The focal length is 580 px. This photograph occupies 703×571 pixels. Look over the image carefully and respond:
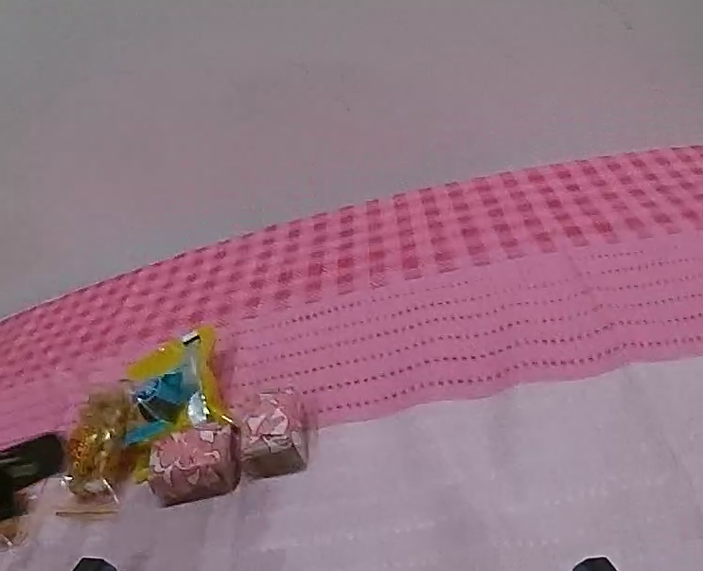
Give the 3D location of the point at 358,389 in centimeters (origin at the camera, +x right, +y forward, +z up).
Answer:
(0.4, 34.1, -6.1)

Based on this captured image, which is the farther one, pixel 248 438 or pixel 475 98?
pixel 475 98

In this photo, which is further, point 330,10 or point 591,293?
point 330,10

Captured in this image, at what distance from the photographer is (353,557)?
9.55 inches

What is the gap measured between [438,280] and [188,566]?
0.256 m

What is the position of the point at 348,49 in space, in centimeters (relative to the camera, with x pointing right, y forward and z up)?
(-0.2, 49.8, 21.4)

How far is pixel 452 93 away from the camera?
51.4cm

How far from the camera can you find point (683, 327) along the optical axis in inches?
12.12

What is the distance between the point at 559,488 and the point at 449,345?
0.410 feet

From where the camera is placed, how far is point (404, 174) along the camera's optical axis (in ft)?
1.824

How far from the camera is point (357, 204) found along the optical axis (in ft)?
1.873

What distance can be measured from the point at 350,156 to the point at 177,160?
0.168m

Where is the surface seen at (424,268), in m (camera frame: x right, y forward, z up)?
(0.054, 0.435, 0.013)

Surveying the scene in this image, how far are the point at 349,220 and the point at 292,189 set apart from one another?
0.069 m

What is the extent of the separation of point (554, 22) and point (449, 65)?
0.351ft

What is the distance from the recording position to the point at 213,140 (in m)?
0.543

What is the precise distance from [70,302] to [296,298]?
31.4 cm

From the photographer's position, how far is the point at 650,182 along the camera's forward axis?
0.466 meters

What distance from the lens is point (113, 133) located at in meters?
0.537

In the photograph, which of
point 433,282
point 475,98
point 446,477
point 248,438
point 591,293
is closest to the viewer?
point 446,477

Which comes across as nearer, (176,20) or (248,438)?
(248,438)

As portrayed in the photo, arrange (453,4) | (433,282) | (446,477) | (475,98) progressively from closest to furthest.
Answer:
(446,477) → (433,282) → (453,4) → (475,98)

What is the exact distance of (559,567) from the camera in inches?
8.25
